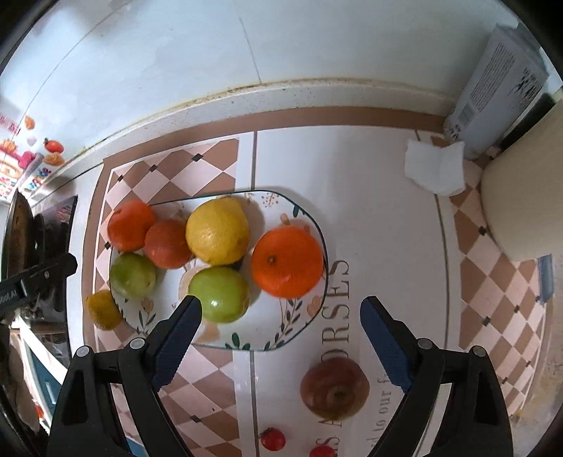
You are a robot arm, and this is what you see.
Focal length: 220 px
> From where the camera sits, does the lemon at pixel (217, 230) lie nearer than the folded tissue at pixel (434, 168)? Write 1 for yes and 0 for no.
1
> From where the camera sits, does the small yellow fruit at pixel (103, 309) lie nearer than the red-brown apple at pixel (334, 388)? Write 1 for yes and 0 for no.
0
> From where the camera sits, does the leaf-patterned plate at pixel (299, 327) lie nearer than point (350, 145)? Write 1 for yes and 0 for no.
1
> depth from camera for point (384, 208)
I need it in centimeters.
Roughly 22.6 centimeters
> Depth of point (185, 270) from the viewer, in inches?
Roughly 9.3 inches
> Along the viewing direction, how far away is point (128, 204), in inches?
Roughly 8.1 inches
